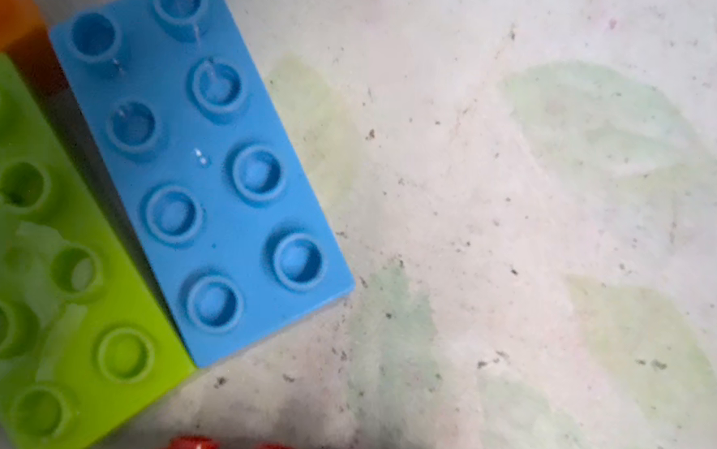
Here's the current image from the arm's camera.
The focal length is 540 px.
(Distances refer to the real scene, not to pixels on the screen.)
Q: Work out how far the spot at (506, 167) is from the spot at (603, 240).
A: The spot at (506, 167) and the spot at (603, 240) sit about 0.026 m from each other.
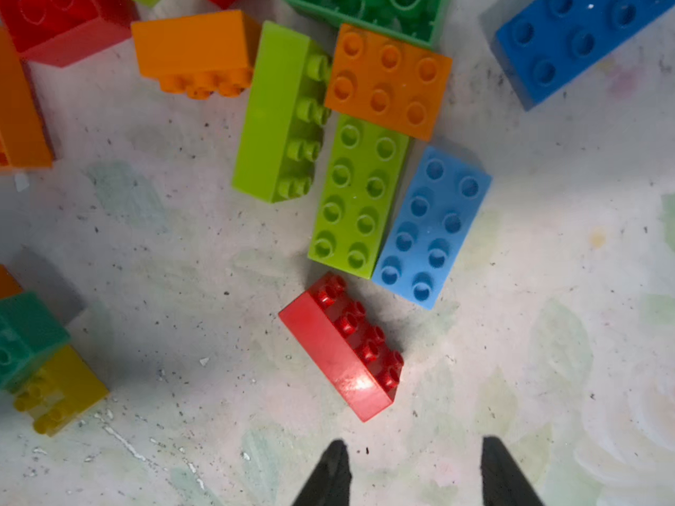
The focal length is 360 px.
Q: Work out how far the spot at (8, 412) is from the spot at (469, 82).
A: The spot at (8, 412) and the spot at (469, 82) sit about 0.361 m from each other.
